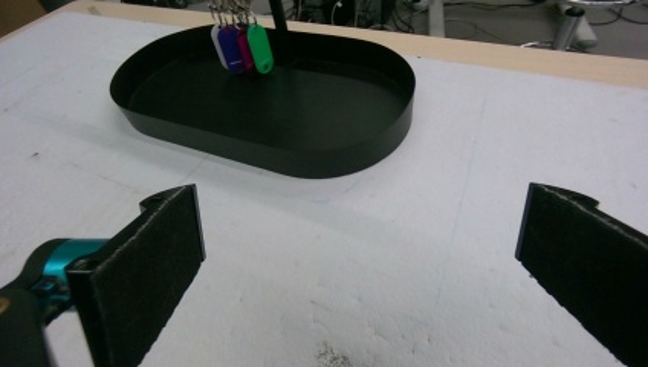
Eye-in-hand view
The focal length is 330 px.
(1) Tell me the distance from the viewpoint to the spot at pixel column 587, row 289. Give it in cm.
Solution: Roughly 7.2 cm.
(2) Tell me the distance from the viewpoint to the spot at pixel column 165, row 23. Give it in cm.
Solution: Roughly 48.6 cm.
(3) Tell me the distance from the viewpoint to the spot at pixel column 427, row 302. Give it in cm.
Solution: Roughly 18.8 cm.
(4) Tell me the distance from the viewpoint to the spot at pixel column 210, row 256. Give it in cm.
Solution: Roughly 22.1 cm.
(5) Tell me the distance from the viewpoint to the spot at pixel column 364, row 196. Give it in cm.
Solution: Roughly 23.9 cm.
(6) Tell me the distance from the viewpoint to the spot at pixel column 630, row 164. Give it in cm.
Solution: Roughly 23.1 cm.
